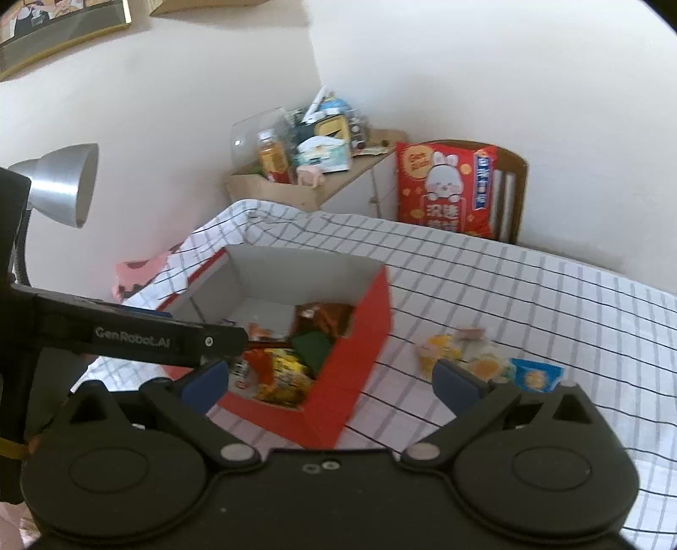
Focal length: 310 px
1. Pick the farther one: the surface at (406,283) or the surface at (306,329).
surface at (406,283)
2. If I drew a straight line from the surface at (575,193) to the surface at (306,329), how long would it be in centimeters? Digits only.
104.3
3. For this image, determine the depth of the surface at (273,92). (Unit: centimeters) Digits only.
93.3
4. Tell me how far into the scene the surface at (575,193) sits, measured from the camera. (Unit: centimeters) Digits only.
81.7
5. distance from the surface at (273,92) to the surface at (301,470) in centimeters? Digits only.
115.2
6. Estimate the distance between the camera and the surface at (268,58). (Unit: centimeters) Digits only.
86.4
